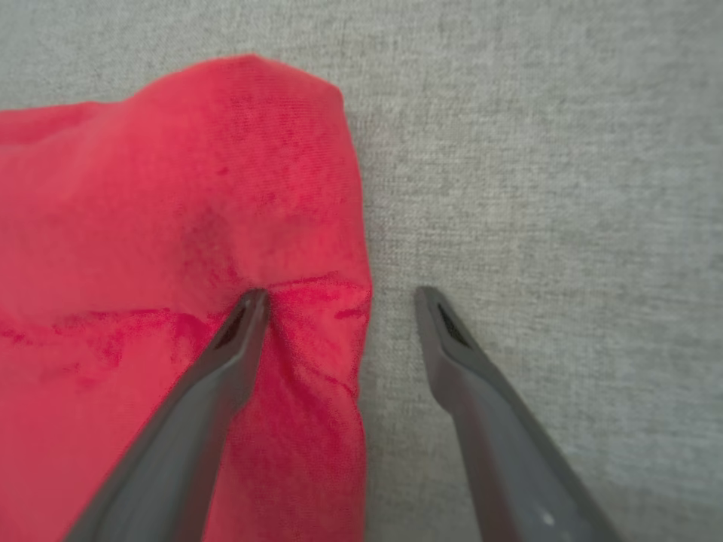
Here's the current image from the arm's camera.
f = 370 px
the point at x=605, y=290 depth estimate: 8.6 centimetres
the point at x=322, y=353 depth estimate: 9.6 centimetres
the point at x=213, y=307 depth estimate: 10.4 centimetres
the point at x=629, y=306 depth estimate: 8.5 centimetres
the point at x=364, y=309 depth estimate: 9.5 centimetres
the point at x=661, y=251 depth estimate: 8.5 centimetres
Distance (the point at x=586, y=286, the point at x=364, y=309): 5.0 centimetres
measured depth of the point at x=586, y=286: 8.7 centimetres
